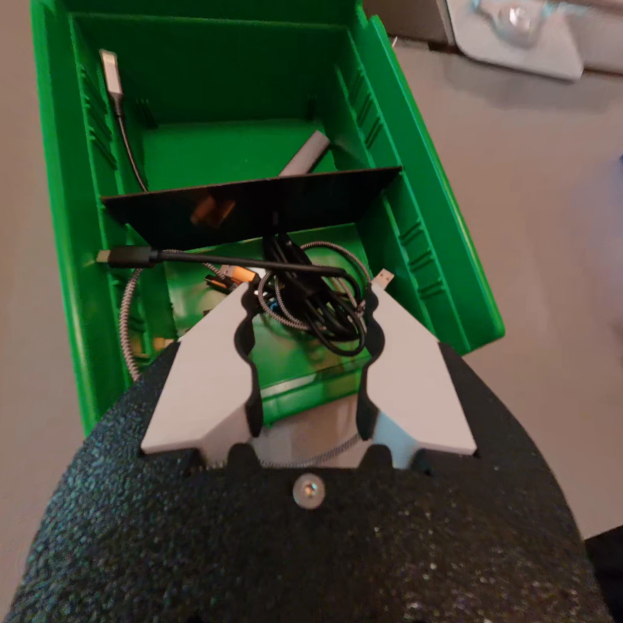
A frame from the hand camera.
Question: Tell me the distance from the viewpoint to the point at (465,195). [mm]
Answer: 310

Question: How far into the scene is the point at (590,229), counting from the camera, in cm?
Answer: 34

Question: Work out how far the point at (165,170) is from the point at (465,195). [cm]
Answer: 32

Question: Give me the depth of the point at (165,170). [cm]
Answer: 24

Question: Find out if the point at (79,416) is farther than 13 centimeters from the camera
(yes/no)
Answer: Yes

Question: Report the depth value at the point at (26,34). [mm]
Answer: 243

